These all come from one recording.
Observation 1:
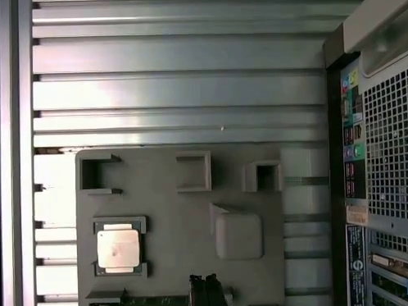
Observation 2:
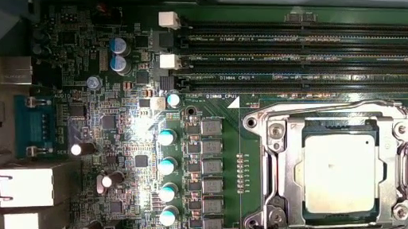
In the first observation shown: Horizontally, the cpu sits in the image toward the left.
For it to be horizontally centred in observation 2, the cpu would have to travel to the left.
